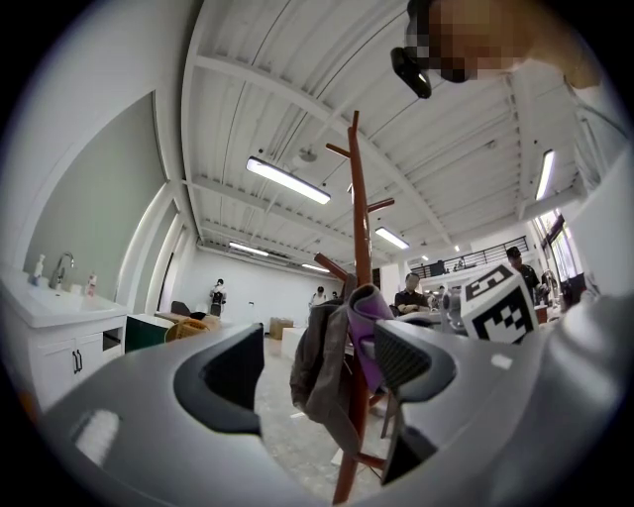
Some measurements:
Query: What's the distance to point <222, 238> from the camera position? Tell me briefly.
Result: Approximately 3.82 meters.
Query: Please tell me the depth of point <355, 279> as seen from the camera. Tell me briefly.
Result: Point <355, 279> sits about 0.24 meters away.
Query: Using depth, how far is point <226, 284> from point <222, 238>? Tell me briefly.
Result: About 1.36 meters, straight-line.
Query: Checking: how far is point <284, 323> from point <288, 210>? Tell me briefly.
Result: That's roughly 3.43 meters.
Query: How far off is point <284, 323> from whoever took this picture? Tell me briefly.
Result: Looks like 4.31 meters.
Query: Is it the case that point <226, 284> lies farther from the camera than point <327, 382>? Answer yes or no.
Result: Yes
